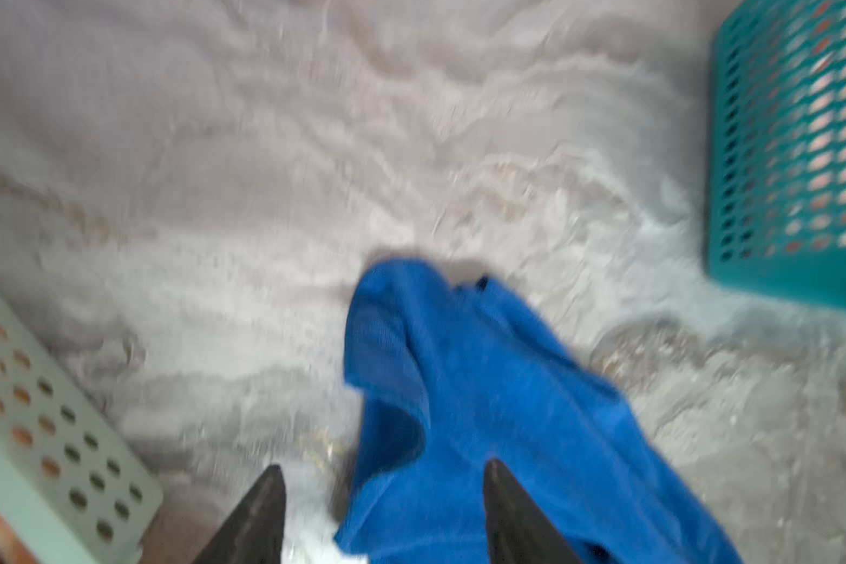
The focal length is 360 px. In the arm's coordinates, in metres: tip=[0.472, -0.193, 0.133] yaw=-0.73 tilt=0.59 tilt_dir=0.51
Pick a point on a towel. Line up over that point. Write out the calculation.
Towel: pixel (467, 378)
Where the gripper would land: (335, 387)
Gap right in the picture ≈ 0.072 m
Gap up in the picture ≈ 0.004 m
Picture right, in the arm's axes = (cos(yaw), sin(yaw)) = (cos(-0.73), sin(-0.73)) = (0.745, -0.667)
Picture up, in the arm's axes = (-sin(yaw), cos(yaw)) = (0.667, 0.745)
Move = gap right × picture right + gap up × picture up = 0.072 × (0.745, -0.667) + 0.004 × (0.667, 0.745) = (0.056, -0.045) m
New position = tip + move = (0.472, -0.193) + (0.056, -0.045) = (0.528, -0.238) m
Length of the move = √(0.056² + (-0.045)²) = 0.072 m
Already lined up (within 0.02 m)? 0.072 ≥ 0.02, so no
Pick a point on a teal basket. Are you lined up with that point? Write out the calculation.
Teal basket: pixel (814, 44)
Where the gripper would land: (335, 387)
Gap right in the picture ≈ 0.268 m
Gap up in the picture ≈ 0.183 m
Picture right, in the arm's axes = (cos(yaw), sin(yaw)) = (cos(-0.73), sin(-0.73)) = (0.745, -0.667)
Picture up, in the arm's axes = (-sin(yaw), cos(yaw)) = (0.667, 0.745)
Move = gap right × picture right + gap up × picture up = 0.268 × (0.745, -0.667) + 0.183 × (0.667, 0.745) = (0.322, -0.042) m
New position = tip + move = (0.472, -0.193) + (0.322, -0.042) = (0.794, -0.235) m
Length of the move = √(0.322² + (-0.042)²) = 0.325 m
Lined up (within 0.02 m)? 0.325 ≥ 0.02, so no
